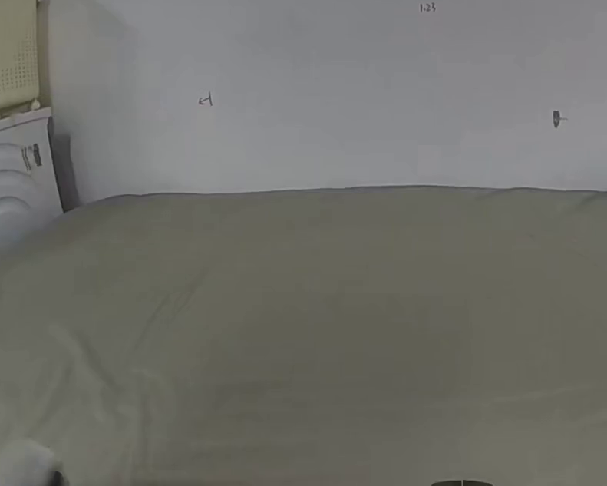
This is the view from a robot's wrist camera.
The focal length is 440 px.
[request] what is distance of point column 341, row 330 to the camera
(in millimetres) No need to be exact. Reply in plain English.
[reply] It's about 447 mm away.
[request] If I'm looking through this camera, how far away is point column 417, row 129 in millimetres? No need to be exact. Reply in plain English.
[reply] Maybe 1087 mm.
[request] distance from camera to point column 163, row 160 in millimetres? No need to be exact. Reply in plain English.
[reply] 1381 mm or so.
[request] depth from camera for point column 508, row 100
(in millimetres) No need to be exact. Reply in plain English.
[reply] Maybe 981 mm.
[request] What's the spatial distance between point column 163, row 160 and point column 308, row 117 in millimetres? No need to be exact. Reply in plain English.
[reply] Close to 508 mm.
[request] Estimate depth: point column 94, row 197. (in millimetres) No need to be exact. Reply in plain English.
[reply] Roughly 1534 mm from the viewpoint.
